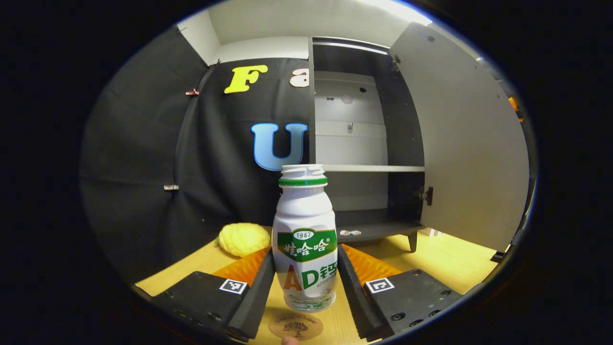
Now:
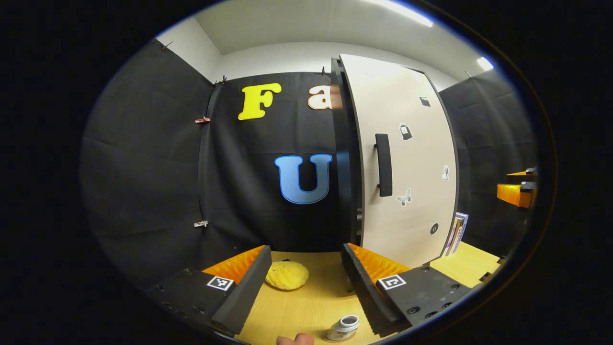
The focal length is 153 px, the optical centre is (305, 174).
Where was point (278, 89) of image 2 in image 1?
[264, 69]
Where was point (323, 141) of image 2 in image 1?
[299, 113]
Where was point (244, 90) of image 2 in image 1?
[234, 70]
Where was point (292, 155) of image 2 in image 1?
[269, 122]
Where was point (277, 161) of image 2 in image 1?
[253, 127]
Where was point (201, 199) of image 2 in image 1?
[177, 164]
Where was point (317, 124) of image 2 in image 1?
[296, 98]
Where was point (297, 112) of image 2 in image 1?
[279, 88]
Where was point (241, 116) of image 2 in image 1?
[227, 90]
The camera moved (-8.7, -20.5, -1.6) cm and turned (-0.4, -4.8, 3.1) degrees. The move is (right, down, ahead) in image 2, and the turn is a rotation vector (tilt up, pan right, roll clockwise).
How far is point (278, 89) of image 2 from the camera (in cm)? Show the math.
Match in image 1: (264, 69)
Lens distortion: too large to triangulate
Depth ≈ 87.3 cm
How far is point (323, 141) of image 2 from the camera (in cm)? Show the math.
Match in image 1: (299, 113)
Lens distortion: too large to triangulate
Depth ≈ 86.2 cm
